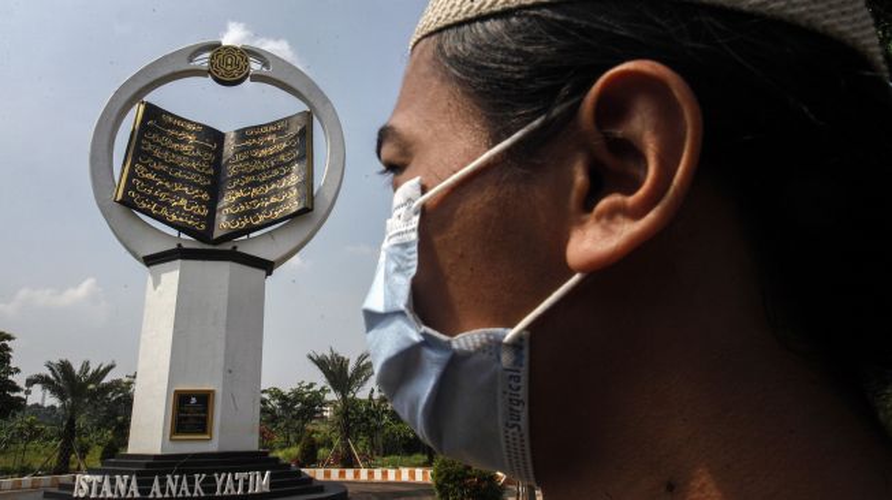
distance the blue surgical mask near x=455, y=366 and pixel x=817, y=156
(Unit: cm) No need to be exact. 13 cm.
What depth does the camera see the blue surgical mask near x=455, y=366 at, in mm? 240 mm.
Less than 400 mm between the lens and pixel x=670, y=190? Yes.
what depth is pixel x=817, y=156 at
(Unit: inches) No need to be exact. 9 in.
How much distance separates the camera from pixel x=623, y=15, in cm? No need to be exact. 23 cm.
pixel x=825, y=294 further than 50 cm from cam No.
